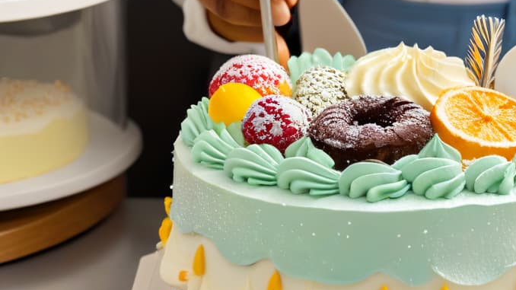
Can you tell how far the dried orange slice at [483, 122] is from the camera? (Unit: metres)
0.811 metres.

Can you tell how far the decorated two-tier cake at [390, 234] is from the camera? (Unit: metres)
0.759 metres.

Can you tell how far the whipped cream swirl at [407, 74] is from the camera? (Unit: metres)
0.870 metres.

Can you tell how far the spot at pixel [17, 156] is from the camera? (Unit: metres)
0.989 metres.

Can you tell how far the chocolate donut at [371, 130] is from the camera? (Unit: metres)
0.791 metres.

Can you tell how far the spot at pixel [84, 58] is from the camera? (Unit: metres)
1.055 metres.

